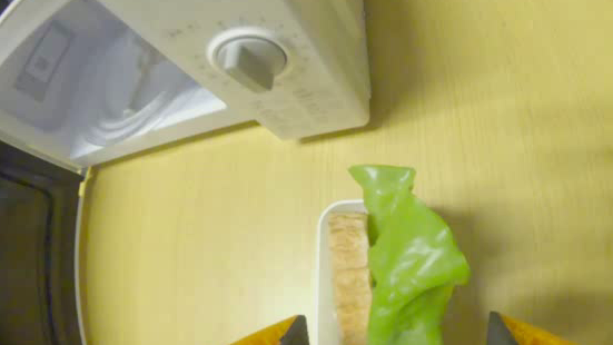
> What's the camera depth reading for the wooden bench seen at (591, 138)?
about 20.7 centimetres
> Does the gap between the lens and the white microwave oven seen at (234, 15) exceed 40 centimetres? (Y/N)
N
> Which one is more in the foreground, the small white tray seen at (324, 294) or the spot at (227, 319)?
the small white tray seen at (324, 294)
